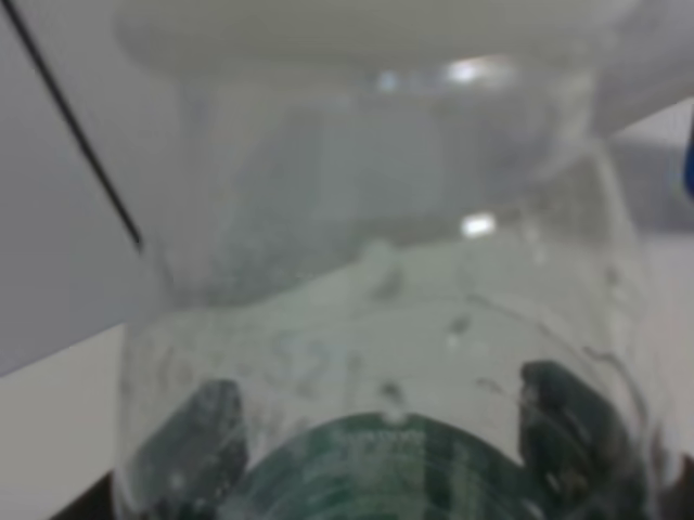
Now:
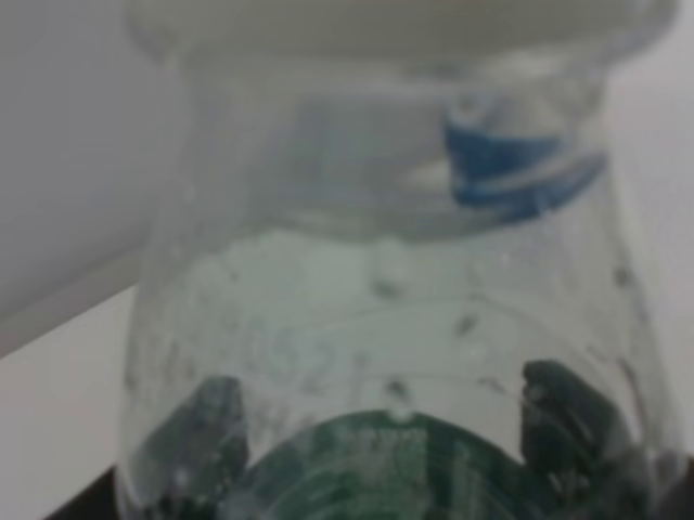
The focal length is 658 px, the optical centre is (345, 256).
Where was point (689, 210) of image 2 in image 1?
out of view
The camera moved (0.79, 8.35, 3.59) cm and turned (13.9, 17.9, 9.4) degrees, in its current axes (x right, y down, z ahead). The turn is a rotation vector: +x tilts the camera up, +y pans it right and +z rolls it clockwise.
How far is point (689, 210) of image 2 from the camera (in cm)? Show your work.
In image 1: out of view, so can't triangulate
Depth: about 25.7 cm
